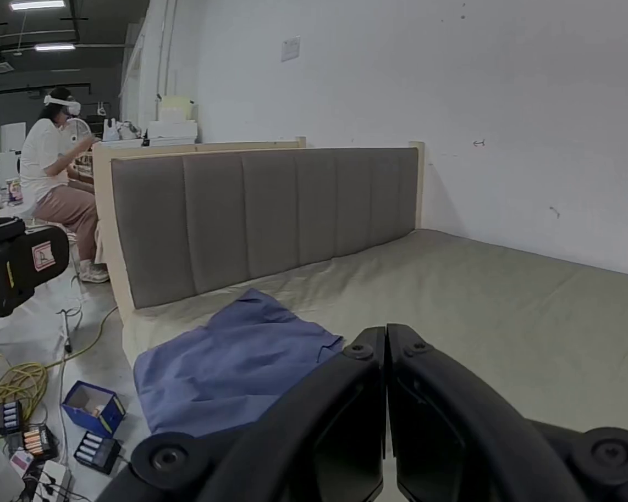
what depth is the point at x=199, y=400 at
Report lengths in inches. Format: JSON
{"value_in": 17.3}
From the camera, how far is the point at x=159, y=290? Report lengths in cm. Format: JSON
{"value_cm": 73.7}
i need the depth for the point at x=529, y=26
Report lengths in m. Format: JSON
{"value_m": 0.717}
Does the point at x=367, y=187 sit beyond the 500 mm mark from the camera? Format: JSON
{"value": true}
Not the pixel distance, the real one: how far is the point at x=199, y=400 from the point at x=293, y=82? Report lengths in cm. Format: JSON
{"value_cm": 197.8}
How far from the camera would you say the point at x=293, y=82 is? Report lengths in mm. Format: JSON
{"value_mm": 1894}
